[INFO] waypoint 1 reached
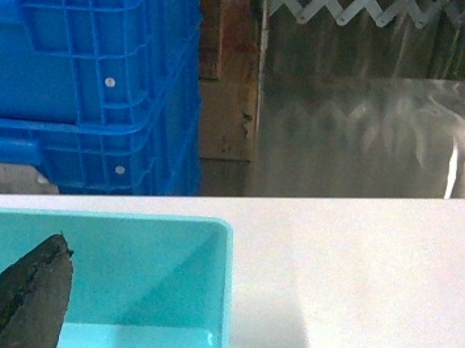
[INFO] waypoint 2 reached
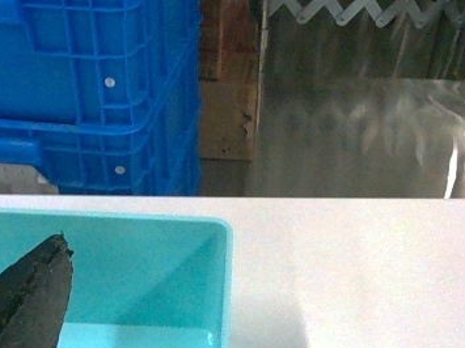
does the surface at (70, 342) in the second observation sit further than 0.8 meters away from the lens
no
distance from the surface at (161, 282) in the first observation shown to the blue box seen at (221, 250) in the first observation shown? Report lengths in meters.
0.057 meters
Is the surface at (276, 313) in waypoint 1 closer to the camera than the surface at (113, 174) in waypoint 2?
yes
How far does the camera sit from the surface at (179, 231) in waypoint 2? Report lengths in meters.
0.351 meters
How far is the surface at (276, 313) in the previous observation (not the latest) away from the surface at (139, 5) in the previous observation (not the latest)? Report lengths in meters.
0.315 meters
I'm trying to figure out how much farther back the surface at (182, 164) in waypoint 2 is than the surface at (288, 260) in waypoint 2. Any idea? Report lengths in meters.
0.368 meters
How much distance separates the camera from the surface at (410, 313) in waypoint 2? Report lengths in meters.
0.430 meters
